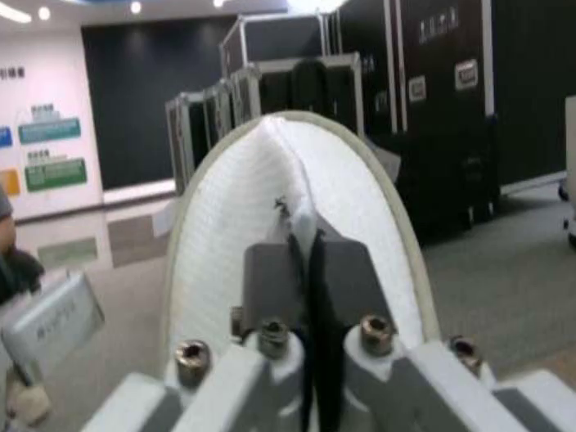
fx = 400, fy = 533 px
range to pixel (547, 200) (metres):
2.463
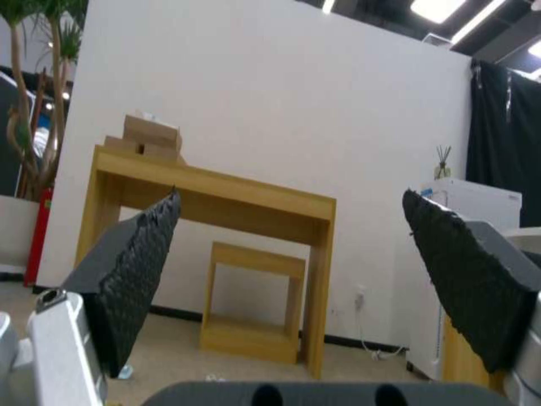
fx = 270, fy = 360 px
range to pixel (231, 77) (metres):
2.155
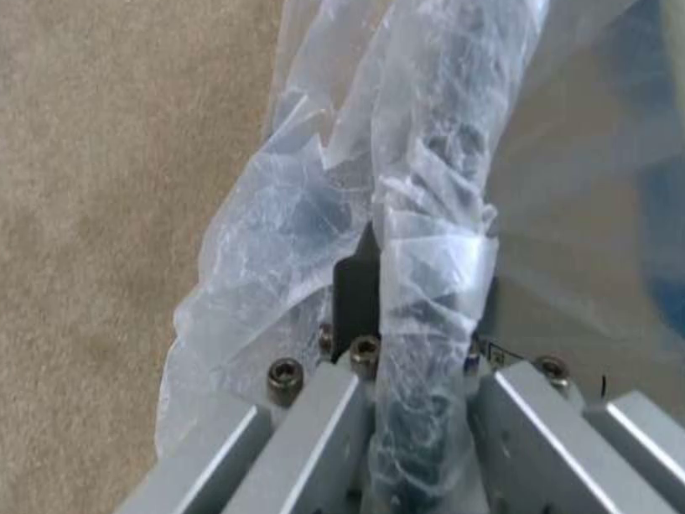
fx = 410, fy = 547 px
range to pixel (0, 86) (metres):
0.426
